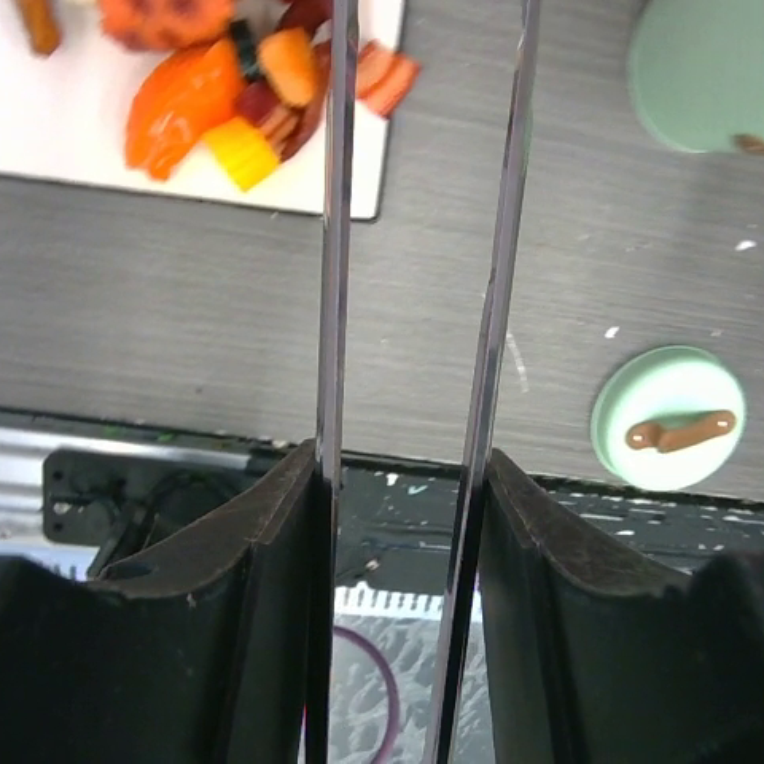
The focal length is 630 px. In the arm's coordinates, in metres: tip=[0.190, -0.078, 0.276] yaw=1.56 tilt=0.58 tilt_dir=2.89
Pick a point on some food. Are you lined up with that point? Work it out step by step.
Food: at (188, 96)
Going straight down, the gripper lands at: (336, 280)
Offset right in the picture: about -0.075 m
Offset up in the picture: about 0.100 m
Picture right, in the arm's axes = (cos(yaw), sin(yaw)) = (cos(1.56), sin(1.56)) = (0.011, 1.000)
Picture up, in the arm's axes = (-sin(yaw), cos(yaw)) = (-1.000, 0.011)
Move = offset right * picture right + offset up * picture up = -0.075 * (0.011, 1.000) + 0.100 * (-1.000, 0.011) = (-0.101, -0.074) m
New position = tip + move = (0.190, -0.078) + (-0.101, -0.074) = (0.089, -0.152) m
Distance to move = sqrt((-0.101)^2 + (-0.074)^2) = 0.125 m
Lined up (within 0.02 m)? 0.125 >= 0.02, so no
